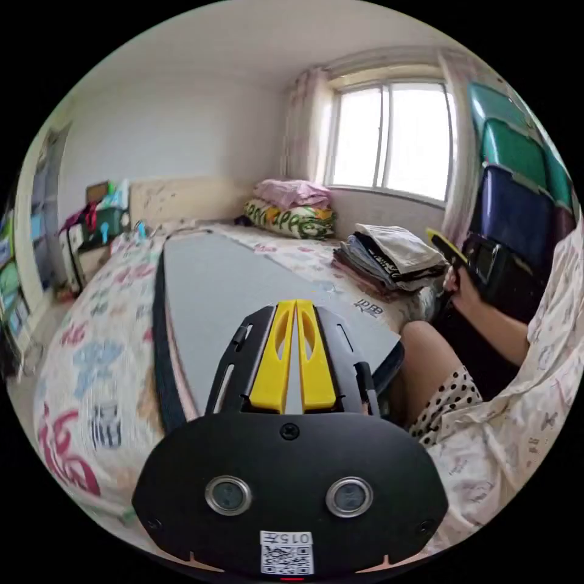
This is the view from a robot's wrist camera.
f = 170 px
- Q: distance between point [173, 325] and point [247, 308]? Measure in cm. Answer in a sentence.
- The estimated distance from point [247, 308] to point [173, 325] is 23.1 centimeters.
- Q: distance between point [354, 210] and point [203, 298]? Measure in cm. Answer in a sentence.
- The estimated distance from point [203, 298] to point [354, 210] is 198.1 centimeters.
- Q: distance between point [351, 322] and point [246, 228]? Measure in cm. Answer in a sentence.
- The estimated distance from point [246, 228] to point [351, 322] is 210.0 centimeters.
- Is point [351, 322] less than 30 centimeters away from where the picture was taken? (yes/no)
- No
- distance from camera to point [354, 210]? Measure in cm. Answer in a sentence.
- The distance from the camera to point [354, 210] is 183.3 centimeters.
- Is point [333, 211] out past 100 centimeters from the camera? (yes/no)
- Yes
